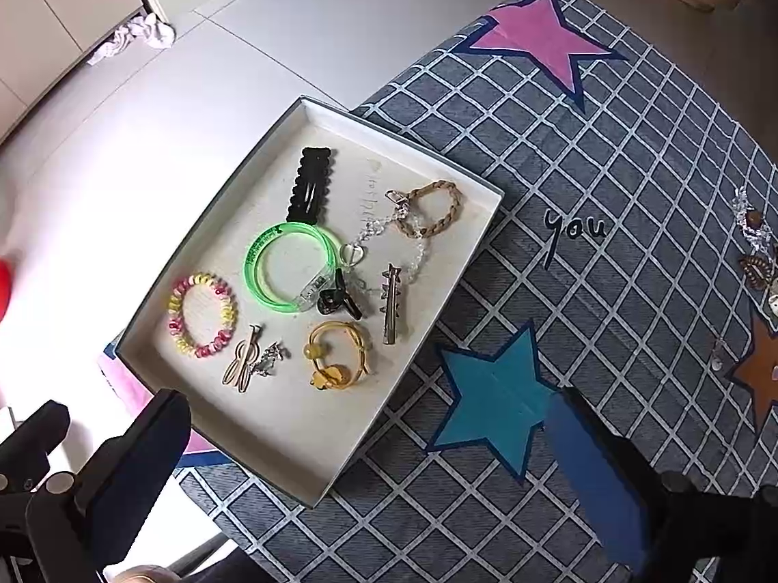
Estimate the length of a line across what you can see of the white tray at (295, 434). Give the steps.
True span ~ 21.7 cm
Edge pixels: (199, 218), (414, 355)
Apparent span = sqrt((414 - 199)**2 + (355 - 218)**2) = 255 px
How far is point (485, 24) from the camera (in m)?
0.440
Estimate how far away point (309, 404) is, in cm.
32.0
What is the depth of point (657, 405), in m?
0.304
